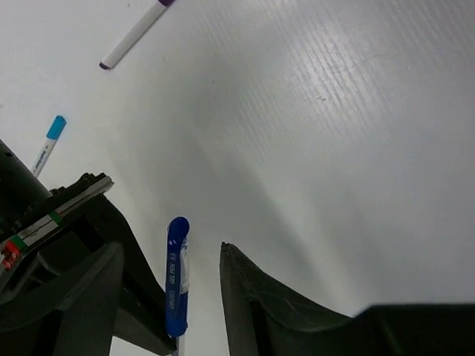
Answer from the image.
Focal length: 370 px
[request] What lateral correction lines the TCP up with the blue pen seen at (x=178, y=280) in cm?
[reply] 0.4 cm right
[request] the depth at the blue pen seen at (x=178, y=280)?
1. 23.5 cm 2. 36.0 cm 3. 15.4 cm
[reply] 3
